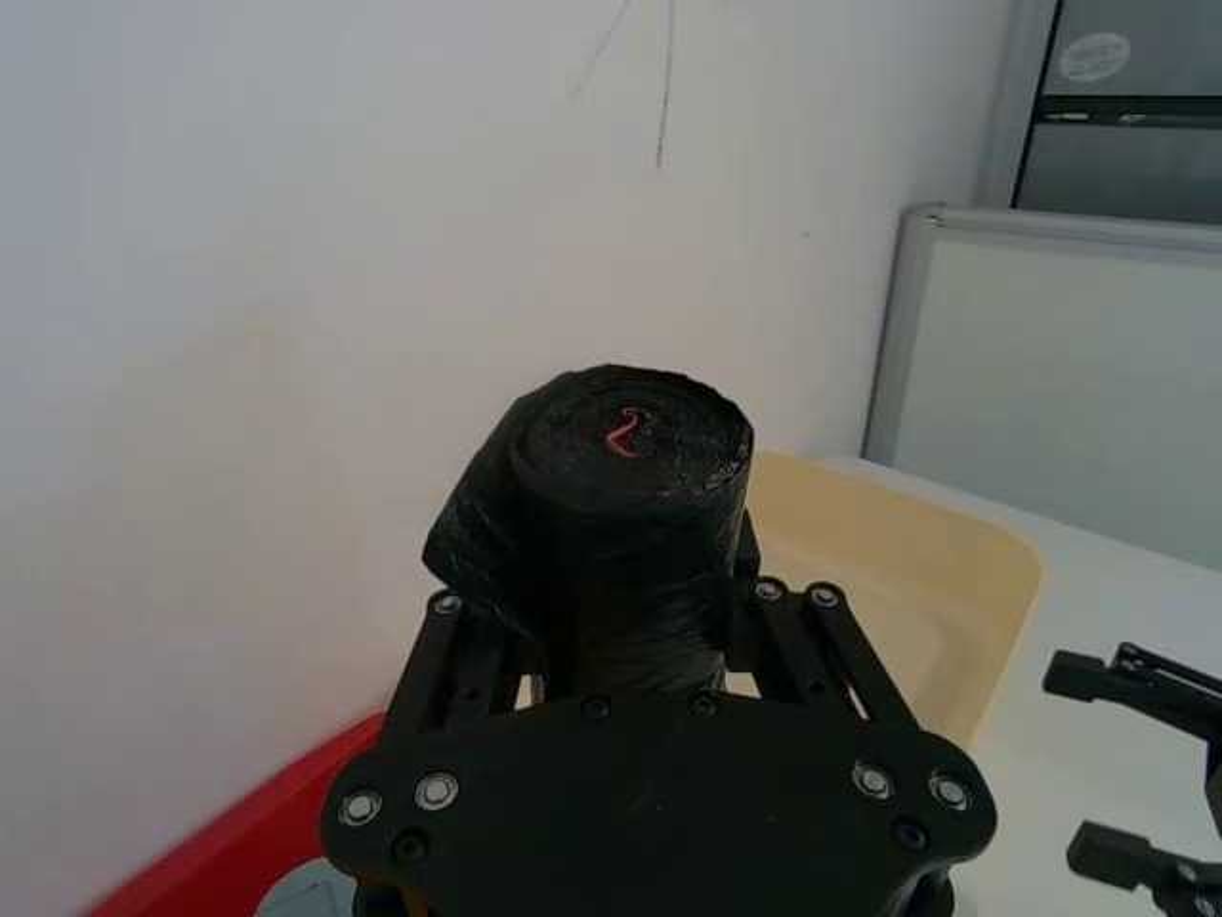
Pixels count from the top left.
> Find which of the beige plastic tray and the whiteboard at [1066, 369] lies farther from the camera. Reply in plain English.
My answer is the whiteboard.
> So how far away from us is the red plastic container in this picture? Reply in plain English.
That's 0.322 meters.
